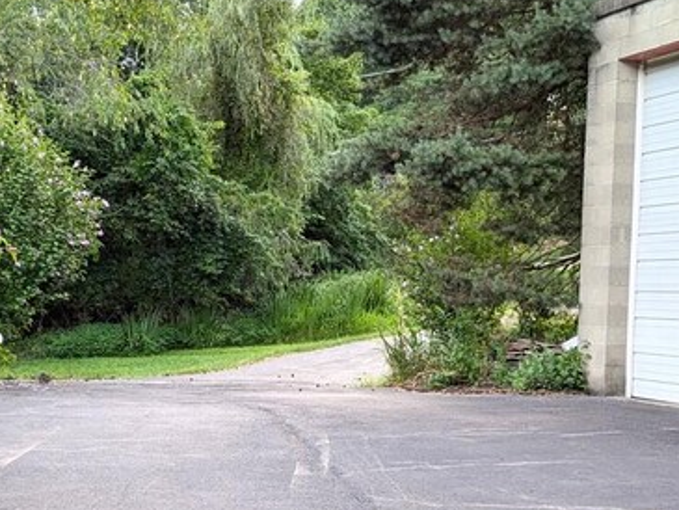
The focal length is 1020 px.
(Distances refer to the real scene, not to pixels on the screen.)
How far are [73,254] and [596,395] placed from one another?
738 cm

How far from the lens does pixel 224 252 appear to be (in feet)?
75.6

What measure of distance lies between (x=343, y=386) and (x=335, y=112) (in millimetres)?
13271

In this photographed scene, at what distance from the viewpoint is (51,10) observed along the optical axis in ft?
51.6

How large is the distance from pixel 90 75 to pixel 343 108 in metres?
13.2

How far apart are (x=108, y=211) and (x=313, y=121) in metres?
5.03

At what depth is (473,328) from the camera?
13.2 metres

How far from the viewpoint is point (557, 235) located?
13767 millimetres

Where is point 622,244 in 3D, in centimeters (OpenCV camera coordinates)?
(325, -10, 1216)

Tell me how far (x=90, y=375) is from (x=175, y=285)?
23.5ft

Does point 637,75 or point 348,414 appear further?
point 637,75

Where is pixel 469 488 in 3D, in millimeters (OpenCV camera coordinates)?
(845, 1518, 6631)

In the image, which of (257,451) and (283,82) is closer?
(257,451)

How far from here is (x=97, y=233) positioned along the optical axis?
15571 millimetres

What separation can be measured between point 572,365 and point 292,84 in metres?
11.7

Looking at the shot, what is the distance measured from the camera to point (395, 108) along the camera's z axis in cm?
1546

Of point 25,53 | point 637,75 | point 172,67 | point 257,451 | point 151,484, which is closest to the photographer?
point 151,484

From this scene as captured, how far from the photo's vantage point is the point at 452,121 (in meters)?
13.5

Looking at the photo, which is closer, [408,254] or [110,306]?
[408,254]

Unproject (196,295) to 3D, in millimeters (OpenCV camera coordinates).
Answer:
(-3303, 918, 23346)

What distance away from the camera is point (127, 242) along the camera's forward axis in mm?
22341

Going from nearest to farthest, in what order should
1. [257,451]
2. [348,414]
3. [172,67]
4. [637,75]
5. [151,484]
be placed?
[151,484], [257,451], [348,414], [637,75], [172,67]

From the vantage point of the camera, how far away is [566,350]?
12633mm
